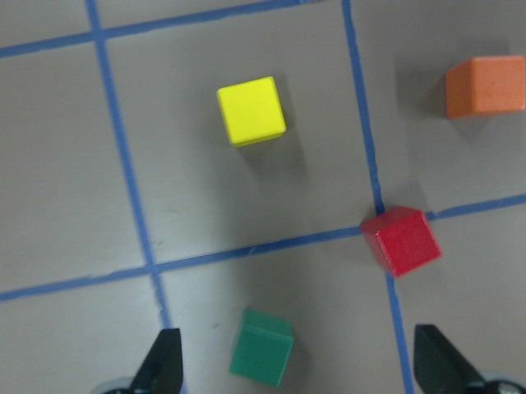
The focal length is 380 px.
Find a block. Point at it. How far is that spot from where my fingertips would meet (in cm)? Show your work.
Where the fingertips would meet: pixel (294, 335), depth ≈ 16.0 cm
Block: pixel (251, 106), depth ≈ 33.4 cm
Forward = object depth - fingertip depth = 33.4 - 16.0 = 17.4 cm
Right of the fingertips ≈ -2.5 cm
Down from the fingertips ≈ -13.9 cm
Straight-line distance = sqrt(forward^2 + right^2 + down^2) = sqrt(17.4^2 + (-2.5)^2 + (-13.9)^2) = 22.4 cm
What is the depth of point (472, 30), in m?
0.383
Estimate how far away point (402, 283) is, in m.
0.402
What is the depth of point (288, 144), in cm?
38.6
